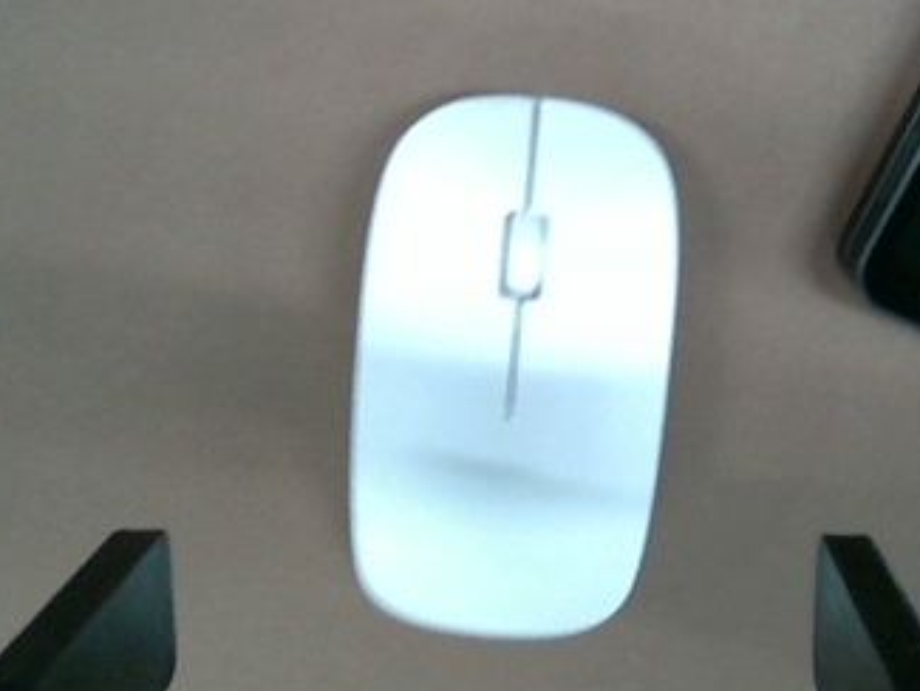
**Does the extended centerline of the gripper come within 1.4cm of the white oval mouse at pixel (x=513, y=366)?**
no

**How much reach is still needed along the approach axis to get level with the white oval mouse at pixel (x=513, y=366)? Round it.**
4cm

